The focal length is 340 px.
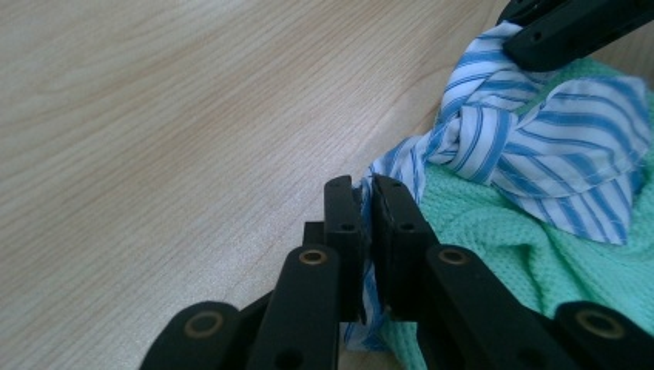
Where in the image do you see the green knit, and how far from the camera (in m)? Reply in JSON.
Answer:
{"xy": [494, 247], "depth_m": 0.098}

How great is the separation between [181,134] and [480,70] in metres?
0.106

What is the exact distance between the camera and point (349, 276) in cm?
7.8

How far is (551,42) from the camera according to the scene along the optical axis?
11.5cm

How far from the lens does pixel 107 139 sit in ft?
0.390

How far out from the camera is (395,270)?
0.243 feet

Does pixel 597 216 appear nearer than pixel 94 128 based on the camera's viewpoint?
Yes

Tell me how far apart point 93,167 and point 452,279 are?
0.120m

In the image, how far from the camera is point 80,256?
4.16 inches

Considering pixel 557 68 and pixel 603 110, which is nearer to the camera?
pixel 603 110

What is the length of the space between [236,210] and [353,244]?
0.055 m

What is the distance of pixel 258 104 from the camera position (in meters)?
0.131

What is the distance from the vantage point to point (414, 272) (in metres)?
0.074

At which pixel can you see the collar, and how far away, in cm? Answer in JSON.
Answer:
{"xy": [571, 30], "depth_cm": 11.2}

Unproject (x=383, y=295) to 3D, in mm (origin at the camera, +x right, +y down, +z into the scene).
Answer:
(14, 26, 79)

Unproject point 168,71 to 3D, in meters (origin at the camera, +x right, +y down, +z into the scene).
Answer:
(-0.062, -0.044, 0.130)

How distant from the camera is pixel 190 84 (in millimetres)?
130

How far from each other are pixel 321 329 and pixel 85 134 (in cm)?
11.5

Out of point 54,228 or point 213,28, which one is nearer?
point 54,228
